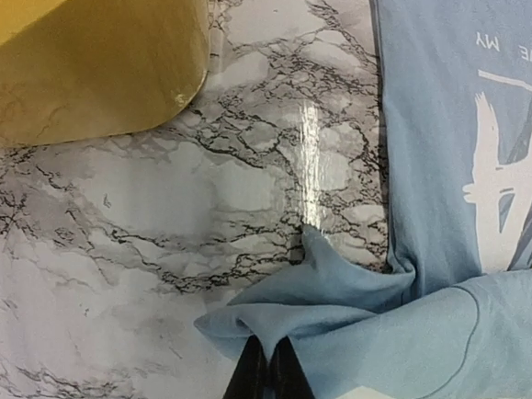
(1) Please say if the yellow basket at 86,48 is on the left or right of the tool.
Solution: Left, as far as I can tell.
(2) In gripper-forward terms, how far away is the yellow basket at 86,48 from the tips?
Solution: Close to 0.7 cm.
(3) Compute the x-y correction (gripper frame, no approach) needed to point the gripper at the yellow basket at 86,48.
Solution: Move the gripper 4.5 cm left and 9.2 cm up.
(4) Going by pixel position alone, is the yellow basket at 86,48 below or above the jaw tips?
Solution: In the camera image, the yellow basket at 86,48 is above the jaw tips.
